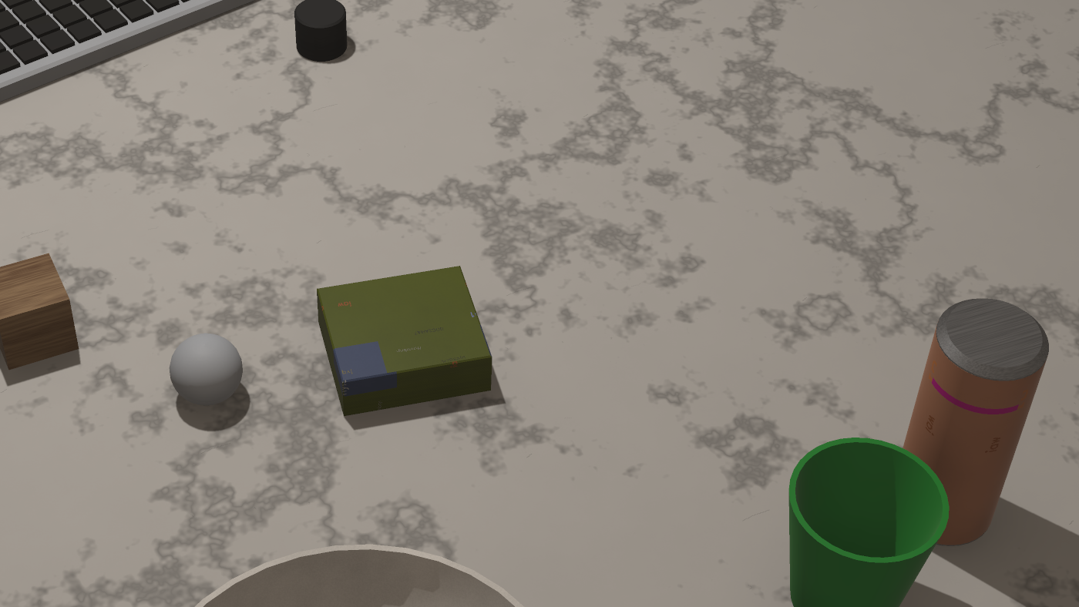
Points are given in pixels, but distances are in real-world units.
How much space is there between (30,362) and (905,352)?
484 millimetres

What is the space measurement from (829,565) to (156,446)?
35.8 cm

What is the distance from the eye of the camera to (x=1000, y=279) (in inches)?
43.98

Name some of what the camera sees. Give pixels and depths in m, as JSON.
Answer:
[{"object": "ball", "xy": [206, 369], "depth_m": 0.995}, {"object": "box", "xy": [403, 340], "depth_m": 1.022}]

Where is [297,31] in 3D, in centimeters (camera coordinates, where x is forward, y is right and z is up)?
(122.5, -15.6, 17.5)

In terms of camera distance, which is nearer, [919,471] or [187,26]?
[919,471]

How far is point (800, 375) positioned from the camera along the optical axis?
41.56 inches

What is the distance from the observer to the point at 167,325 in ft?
3.483

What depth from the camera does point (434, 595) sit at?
0.887 m

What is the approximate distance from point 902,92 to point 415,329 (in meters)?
0.398

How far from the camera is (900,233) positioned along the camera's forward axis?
1.141 metres

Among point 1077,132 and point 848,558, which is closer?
point 848,558

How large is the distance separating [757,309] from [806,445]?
0.339 feet

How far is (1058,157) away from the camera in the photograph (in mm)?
1197

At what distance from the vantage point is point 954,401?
90.1 centimetres

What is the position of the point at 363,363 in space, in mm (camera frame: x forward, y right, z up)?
(1010, -93, -32)

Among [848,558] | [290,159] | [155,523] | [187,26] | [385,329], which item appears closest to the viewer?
[848,558]

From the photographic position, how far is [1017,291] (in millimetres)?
1110
